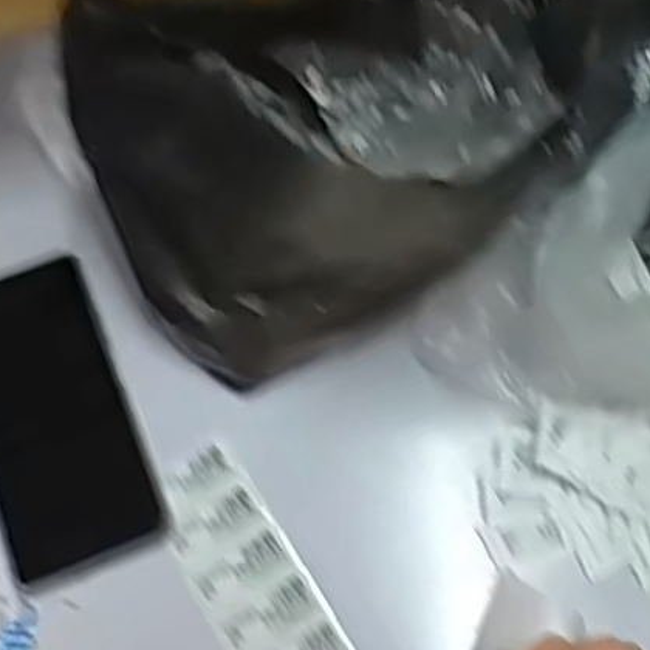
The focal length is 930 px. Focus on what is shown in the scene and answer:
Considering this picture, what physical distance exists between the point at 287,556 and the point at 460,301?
149 millimetres

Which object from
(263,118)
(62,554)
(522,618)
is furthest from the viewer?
(62,554)

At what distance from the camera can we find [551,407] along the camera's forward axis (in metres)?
0.430

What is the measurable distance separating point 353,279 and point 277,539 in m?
0.129

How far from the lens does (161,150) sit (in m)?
0.381

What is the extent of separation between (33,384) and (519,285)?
1.026 ft

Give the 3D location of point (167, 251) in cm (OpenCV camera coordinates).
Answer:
(-7.3, -3.4, 43.3)

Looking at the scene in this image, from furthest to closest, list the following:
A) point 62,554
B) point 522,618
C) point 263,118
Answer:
point 62,554 > point 522,618 > point 263,118

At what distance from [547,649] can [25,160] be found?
37.6 cm

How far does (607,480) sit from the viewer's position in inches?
16.68

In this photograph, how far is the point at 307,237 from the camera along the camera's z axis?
15.78 inches

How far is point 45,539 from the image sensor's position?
0.581 m

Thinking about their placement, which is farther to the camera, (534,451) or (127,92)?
(534,451)

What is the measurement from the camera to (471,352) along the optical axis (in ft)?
1.468

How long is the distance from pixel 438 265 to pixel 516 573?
0.147 meters

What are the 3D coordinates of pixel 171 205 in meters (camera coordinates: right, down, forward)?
(-0.067, -0.052, 0.406)

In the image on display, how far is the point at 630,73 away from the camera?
46.2 centimetres

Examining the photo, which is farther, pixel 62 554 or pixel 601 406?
pixel 62 554

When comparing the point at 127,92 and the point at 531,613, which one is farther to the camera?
the point at 531,613

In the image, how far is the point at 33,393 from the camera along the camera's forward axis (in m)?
0.576

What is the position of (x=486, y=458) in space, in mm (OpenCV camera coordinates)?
(77, 64, 442)

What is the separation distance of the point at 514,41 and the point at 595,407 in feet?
0.558

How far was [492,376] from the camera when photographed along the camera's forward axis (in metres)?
0.446
